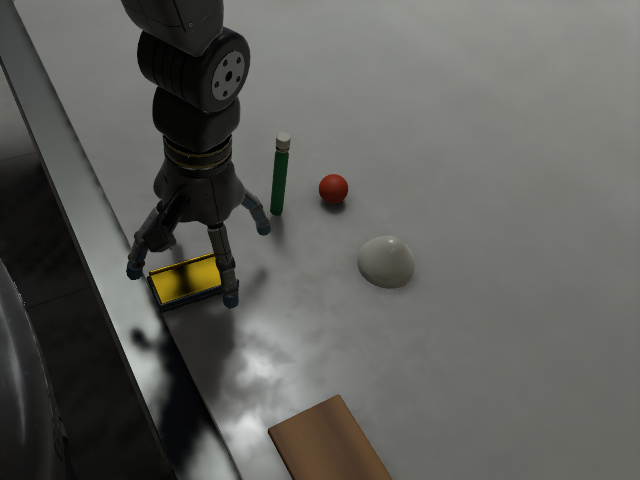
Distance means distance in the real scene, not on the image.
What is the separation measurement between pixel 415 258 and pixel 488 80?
1.427 ft

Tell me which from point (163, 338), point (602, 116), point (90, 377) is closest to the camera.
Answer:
point (163, 338)

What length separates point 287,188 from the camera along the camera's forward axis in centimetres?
79.0

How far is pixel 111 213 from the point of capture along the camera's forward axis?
0.74 m

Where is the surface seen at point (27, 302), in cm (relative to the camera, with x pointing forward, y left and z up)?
(161.9, 78.2, -16.7)

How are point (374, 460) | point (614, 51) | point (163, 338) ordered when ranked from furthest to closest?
point (614, 51) > point (163, 338) > point (374, 460)

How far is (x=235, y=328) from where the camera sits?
64.3 cm

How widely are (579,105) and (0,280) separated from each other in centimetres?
90.2

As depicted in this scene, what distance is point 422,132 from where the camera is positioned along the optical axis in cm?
90.2

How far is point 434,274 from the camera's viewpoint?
28.53 inches

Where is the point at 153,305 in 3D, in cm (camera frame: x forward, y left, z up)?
(66.5, 18.3, -7.2)

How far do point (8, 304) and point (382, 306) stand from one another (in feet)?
1.28

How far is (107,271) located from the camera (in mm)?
687

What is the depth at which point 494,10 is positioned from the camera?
118.1 centimetres

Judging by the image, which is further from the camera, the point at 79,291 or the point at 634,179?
the point at 79,291

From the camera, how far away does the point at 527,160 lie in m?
0.89

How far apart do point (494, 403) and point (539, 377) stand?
0.215ft

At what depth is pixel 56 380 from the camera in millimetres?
1486

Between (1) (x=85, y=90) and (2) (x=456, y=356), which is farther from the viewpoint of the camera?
(1) (x=85, y=90)

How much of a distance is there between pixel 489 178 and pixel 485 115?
0.484 ft

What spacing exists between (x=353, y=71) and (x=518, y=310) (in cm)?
48.6

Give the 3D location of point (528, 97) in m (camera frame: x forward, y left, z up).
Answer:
(0.997, -0.343, 0.235)
